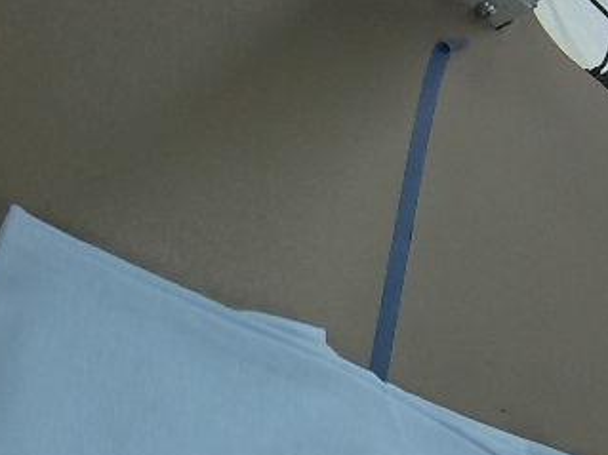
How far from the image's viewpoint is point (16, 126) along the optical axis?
28.0 centimetres

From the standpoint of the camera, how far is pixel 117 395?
274 millimetres

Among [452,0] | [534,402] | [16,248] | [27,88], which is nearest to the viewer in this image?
[16,248]

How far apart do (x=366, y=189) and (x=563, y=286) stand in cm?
12.9

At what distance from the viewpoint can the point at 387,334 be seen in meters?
0.358

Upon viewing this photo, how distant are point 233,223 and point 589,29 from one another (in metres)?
0.492

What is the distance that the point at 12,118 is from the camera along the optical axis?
280 mm

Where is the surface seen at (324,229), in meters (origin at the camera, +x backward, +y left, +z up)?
(-0.354, -0.008, -0.001)

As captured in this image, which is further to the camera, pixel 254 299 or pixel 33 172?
pixel 254 299

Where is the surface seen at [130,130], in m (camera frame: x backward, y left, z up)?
(-0.308, 0.060, 0.034)

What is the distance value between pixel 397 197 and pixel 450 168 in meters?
0.041

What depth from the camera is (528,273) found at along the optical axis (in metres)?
0.430

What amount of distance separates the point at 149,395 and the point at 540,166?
258 mm

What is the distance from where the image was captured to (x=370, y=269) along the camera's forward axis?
363mm

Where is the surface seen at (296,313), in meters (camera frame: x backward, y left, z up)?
(-0.332, 0.003, -0.032)

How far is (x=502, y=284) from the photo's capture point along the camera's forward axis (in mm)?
414

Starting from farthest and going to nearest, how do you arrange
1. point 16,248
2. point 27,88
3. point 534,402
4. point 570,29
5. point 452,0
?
1. point 570,29
2. point 452,0
3. point 534,402
4. point 27,88
5. point 16,248

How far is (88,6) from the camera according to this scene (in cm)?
31.2

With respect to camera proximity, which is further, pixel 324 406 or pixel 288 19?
pixel 288 19

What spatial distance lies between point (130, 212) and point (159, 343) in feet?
0.150

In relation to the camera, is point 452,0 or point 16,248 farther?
point 452,0

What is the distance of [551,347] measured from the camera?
1.393ft
